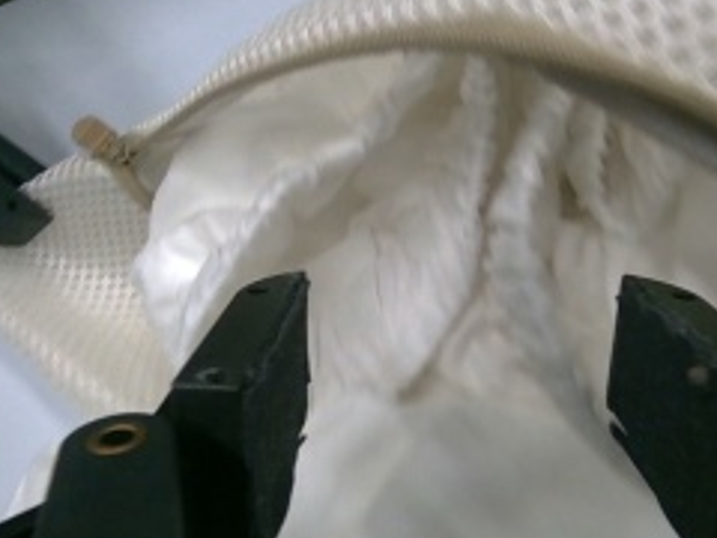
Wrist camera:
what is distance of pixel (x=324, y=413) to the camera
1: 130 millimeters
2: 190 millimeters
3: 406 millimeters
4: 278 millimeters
2
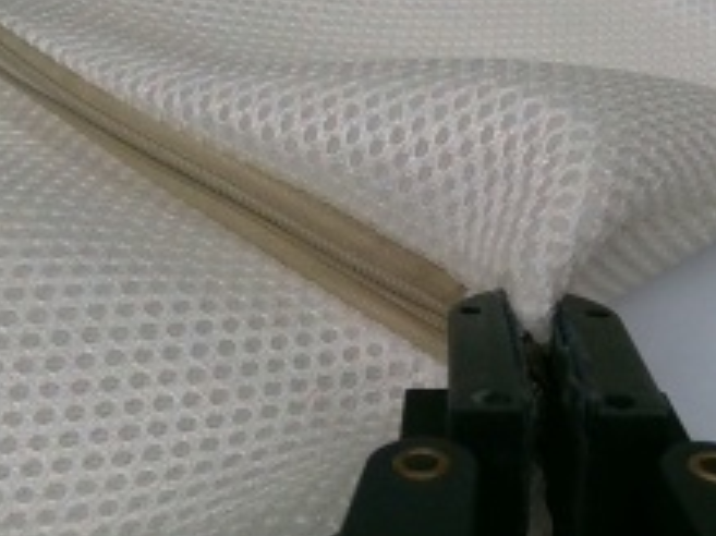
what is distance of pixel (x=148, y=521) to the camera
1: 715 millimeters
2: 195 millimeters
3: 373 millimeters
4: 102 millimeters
4
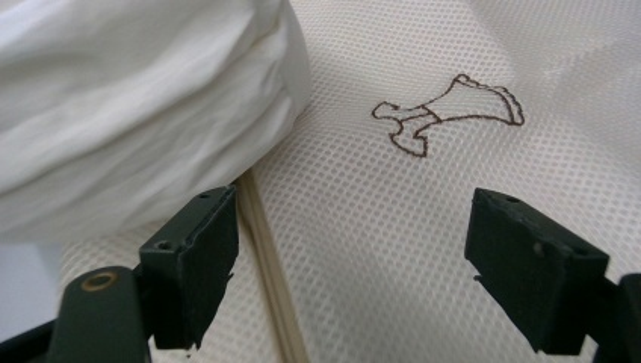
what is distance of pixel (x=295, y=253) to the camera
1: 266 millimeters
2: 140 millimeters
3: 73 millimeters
2
